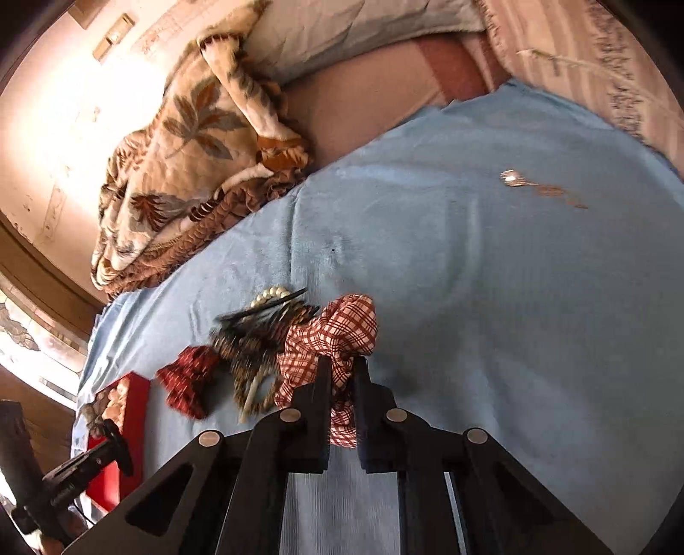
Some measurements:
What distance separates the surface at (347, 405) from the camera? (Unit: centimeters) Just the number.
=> 11.2
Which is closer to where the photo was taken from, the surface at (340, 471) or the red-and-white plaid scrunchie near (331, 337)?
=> red-and-white plaid scrunchie near (331, 337)
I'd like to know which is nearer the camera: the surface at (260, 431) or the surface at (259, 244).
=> surface at (260, 431)
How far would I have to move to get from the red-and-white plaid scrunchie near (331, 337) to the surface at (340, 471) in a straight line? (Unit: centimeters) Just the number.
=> 9.5
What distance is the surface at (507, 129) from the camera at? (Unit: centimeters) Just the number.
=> 22.1
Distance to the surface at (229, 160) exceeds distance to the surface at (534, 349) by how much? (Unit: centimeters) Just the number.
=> 24.9
